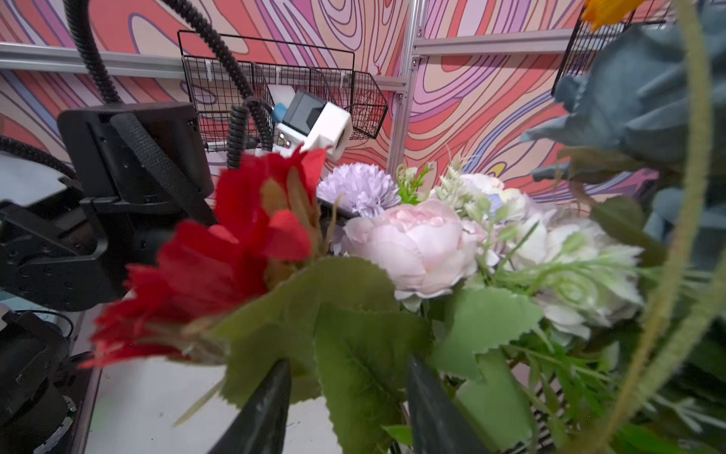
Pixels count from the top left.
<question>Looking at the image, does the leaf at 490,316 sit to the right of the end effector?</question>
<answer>Yes.</answer>
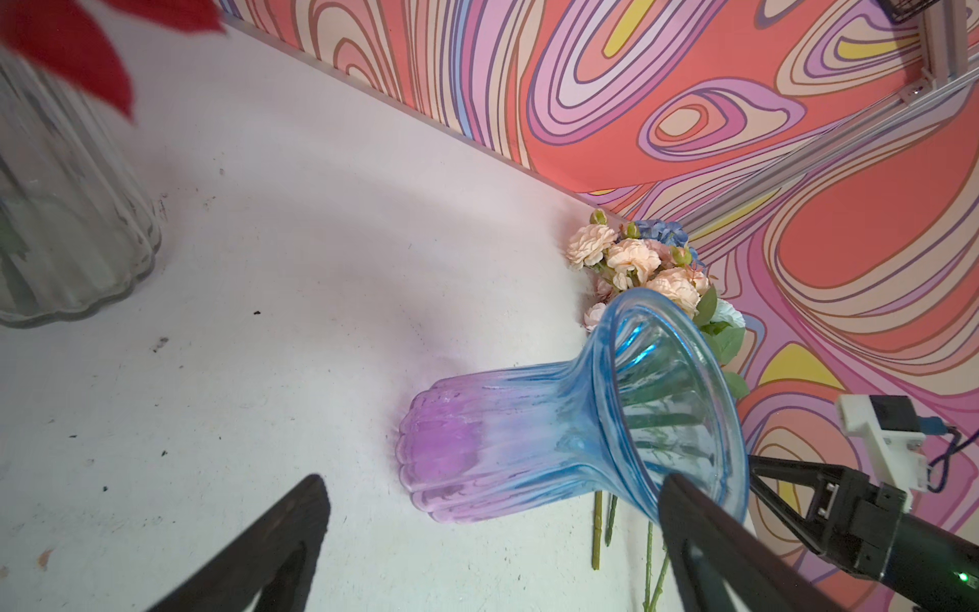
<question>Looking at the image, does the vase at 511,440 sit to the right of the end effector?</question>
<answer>Yes.</answer>
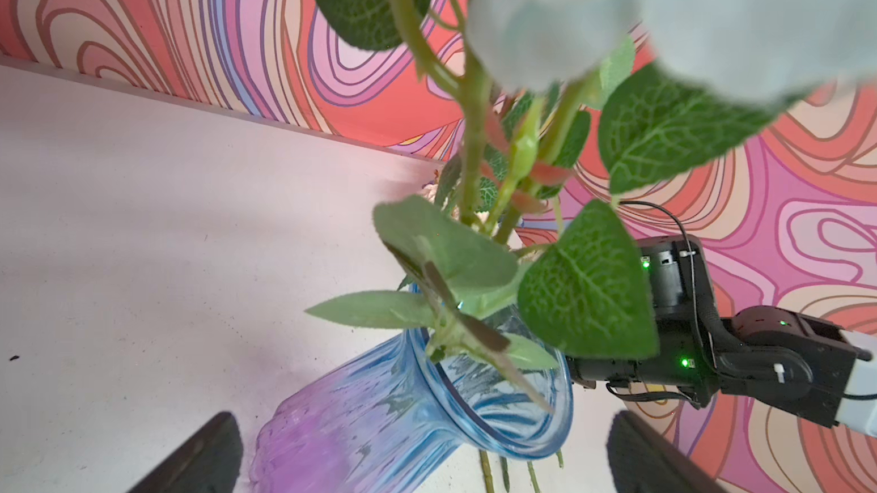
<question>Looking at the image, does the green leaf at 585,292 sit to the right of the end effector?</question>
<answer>Yes.</answer>
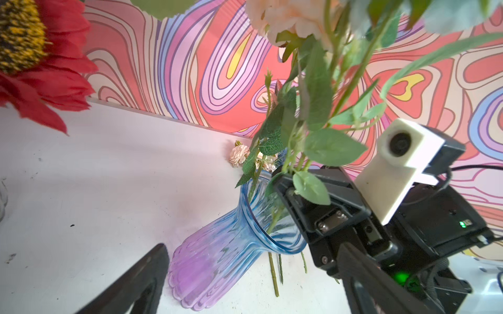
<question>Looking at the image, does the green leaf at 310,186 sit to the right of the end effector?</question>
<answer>Yes.</answer>
